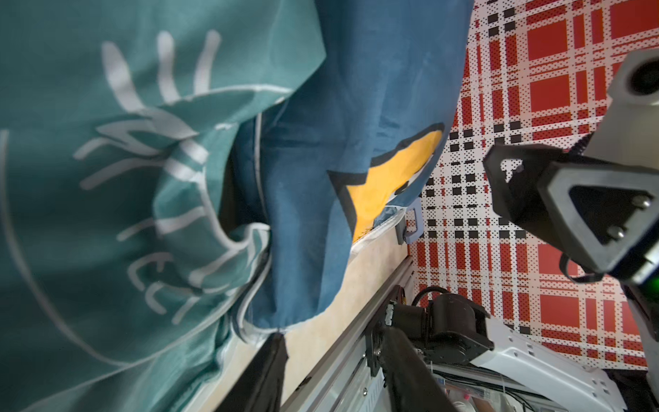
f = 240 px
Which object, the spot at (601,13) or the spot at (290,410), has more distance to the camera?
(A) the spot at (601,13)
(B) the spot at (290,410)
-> A
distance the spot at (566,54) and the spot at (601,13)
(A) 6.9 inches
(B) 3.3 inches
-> B
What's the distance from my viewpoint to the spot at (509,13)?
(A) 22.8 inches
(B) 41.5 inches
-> A
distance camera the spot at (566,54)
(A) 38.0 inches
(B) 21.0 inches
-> B
